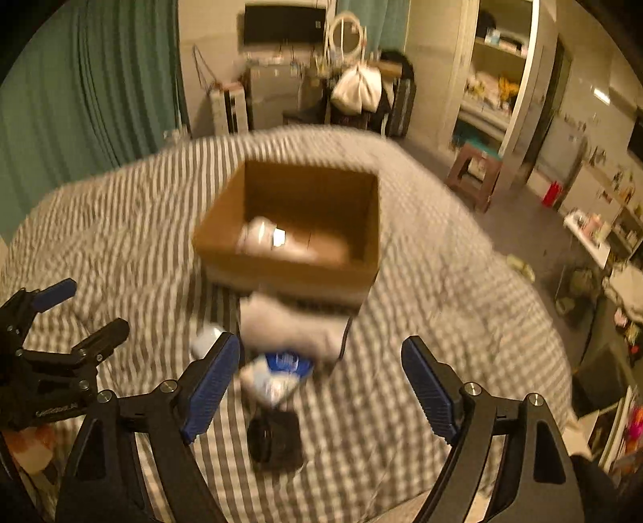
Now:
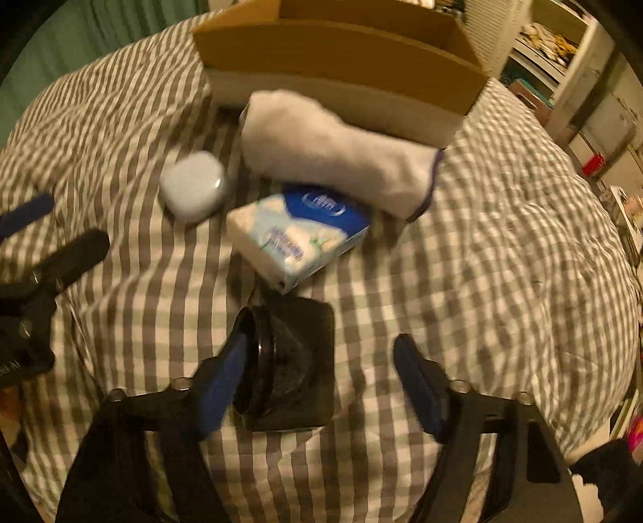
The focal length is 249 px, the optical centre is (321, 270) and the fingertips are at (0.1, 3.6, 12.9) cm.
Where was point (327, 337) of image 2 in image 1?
[296, 427]
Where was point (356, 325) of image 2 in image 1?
[312, 419]
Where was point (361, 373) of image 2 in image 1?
[317, 442]
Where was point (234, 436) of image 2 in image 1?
[254, 477]
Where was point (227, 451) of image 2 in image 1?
[251, 486]
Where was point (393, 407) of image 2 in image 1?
[338, 459]
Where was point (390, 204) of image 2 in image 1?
[322, 358]
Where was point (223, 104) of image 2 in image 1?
[215, 281]
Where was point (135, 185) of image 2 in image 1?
[172, 343]
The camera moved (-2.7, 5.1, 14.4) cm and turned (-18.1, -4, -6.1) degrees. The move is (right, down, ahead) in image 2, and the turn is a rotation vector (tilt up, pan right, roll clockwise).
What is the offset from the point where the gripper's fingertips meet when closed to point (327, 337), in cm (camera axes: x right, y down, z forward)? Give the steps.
Same point in image 1: (296, 427)
Lens distortion: too large to triangulate
Depth ≈ 12.3 cm
Right of the camera = (x − centre x) × depth / focal length = (327 − 321) × 12.3 / 249 = 0.3 cm
Down from the camera = (y − centre y) × depth / focal length = (337 − 270) × 12.3 / 249 = 3.3 cm
Offset = (right, down, depth) − fingertips = (0.3, 3.3, 12.3) − (0.1, 3.6, 12.9) = (0.2, -0.3, -0.6) cm
Between the fingers? yes
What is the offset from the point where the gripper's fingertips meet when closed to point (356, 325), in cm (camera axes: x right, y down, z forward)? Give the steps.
Same point in image 1: (312, 419)
Lens distortion: too large to triangulate
Depth ≈ 15.0 cm
Right of the camera = (x − centre x) × depth / focal length = (356 − 321) × 15.0 / 249 = 2.1 cm
Down from the camera = (y − centre y) × depth / focal length = (325 − 270) × 15.0 / 249 = 3.3 cm
Offset = (right, down, depth) − fingertips = (2.1, 3.3, 15.0) − (0.1, 3.6, 12.9) = (2.0, -0.3, 2.1) cm
Between the fingers? no
